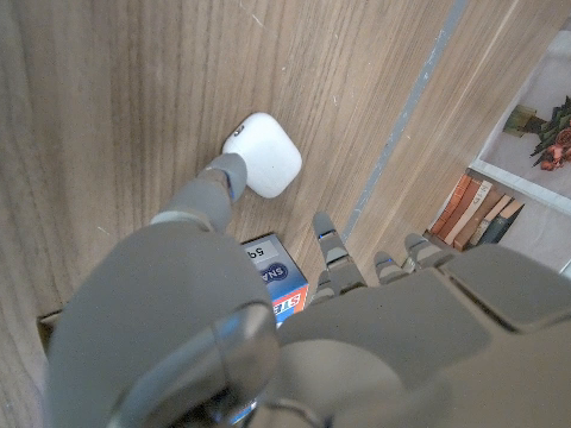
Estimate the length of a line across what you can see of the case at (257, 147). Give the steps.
True span ≈ 5.2 cm
Edge pixels: (240, 125), (287, 184)
Apparent span = √((287 - 240)² + (184 - 125)²) = 75 px
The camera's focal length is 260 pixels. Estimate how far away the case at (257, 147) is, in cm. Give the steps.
Distance = focal length · true span / apparent span = 260 · 5.2 / 75 = 18.0 cm
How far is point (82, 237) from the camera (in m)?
0.160
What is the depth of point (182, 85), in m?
0.145
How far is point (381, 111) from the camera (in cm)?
25.4
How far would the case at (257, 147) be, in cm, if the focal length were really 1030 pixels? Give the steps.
Distance = focal length · true span / apparent span = 1030 · 5.2 / 75 = 71.4 cm
